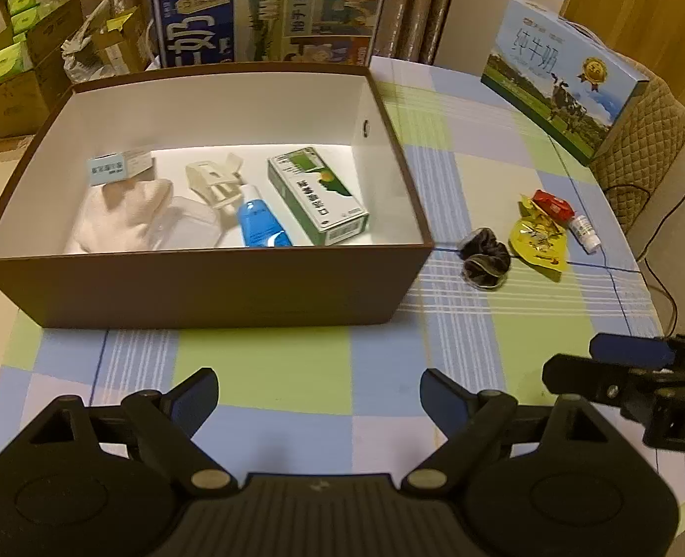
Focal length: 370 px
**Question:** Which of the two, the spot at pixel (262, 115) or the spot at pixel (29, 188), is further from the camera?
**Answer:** The spot at pixel (262, 115)

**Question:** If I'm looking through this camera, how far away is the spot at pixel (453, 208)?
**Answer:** 419 millimeters

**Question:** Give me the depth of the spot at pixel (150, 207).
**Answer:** 305 millimeters

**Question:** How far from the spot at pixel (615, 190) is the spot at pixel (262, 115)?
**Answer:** 915 millimeters

